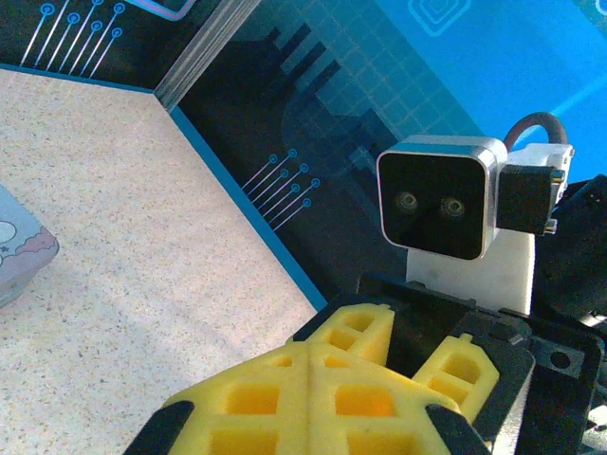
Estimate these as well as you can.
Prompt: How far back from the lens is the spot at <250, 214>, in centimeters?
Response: 74.9 cm.

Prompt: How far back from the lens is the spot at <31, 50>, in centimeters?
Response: 52.3 cm.

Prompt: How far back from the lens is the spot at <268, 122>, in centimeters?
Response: 73.4 cm.

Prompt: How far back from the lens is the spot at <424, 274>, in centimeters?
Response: 16.2 cm.

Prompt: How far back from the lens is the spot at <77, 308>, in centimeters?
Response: 36.6 cm.

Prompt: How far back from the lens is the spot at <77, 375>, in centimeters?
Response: 33.0 cm.

